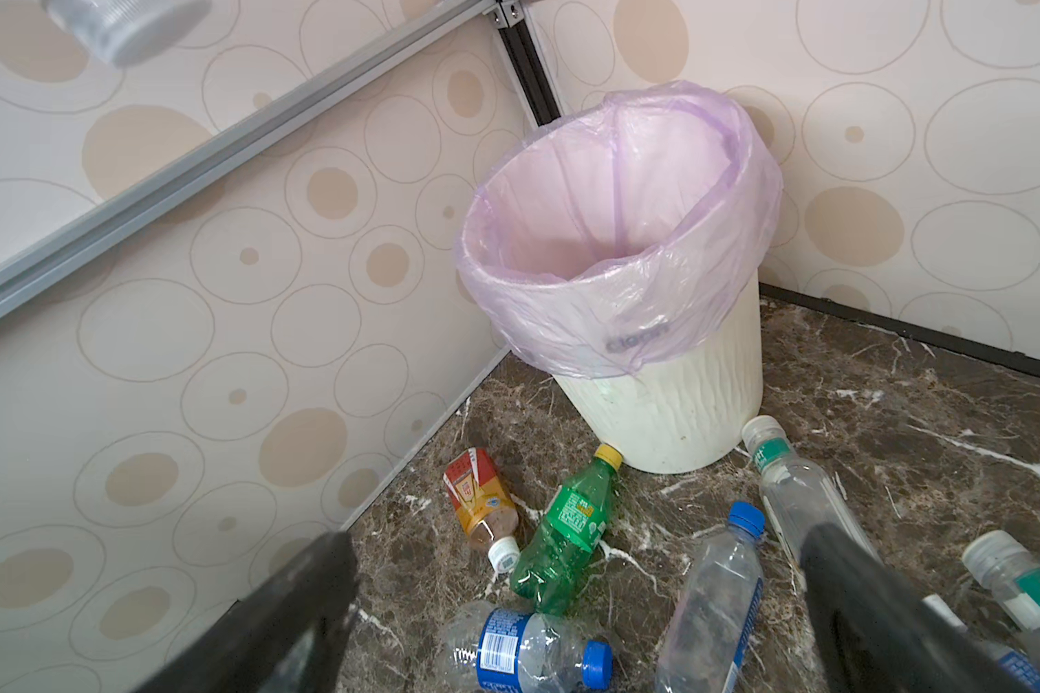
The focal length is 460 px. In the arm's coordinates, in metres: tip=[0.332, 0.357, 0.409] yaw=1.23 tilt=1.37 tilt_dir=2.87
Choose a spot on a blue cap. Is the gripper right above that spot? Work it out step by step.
Blue cap: pixel (596, 666)
Spot straight below the gripper: below the picture
Offset right in the picture ≈ -0.112 m
Offset up in the picture ≈ 0.071 m
Picture right, in the arm's axes = (cos(yaw), sin(yaw)) = (cos(1.23), sin(1.23)) = (0.334, 0.942)
Picture up, in the arm's axes = (-sin(yaw), cos(yaw)) = (-0.942, 0.334)
Move = offset right * picture right + offset up * picture up = -0.112 * (0.334, 0.942) + 0.071 * (-0.942, 0.334) = (-0.104, -0.082) m
Goal = tip + move = (0.332, 0.357) + (-0.104, -0.082) = (0.228, 0.275) m
Length of the move = sqrt((-0.104)^2 + (-0.082)^2) = 0.132 m
Lined up (within 0.02 m)? 0.132 >= 0.02, so no
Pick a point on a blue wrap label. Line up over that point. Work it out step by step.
Blue wrap label: pixel (504, 629)
Spot straight below the gripper: below the picture
Offset right in the picture ≈ -0.191 m
Offset up in the picture ≈ 0.099 m
Picture right, in the arm's axes = (cos(yaw), sin(yaw)) = (cos(1.23), sin(1.23)) = (0.334, 0.942)
Picture up, in the arm's axes = (-sin(yaw), cos(yaw)) = (-0.942, 0.334)
Move = offset right * picture right + offset up * picture up = -0.191 * (0.334, 0.942) + 0.099 * (-0.942, 0.334) = (-0.157, -0.147) m
Goal = tip + move = (0.332, 0.357) + (-0.157, -0.147) = (0.175, 0.210) m
Length of the move = sqrt((-0.157)^2 + (-0.147)^2) = 0.215 m
Lined up already (within 0.02 m)? 0.215 >= 0.02, so no
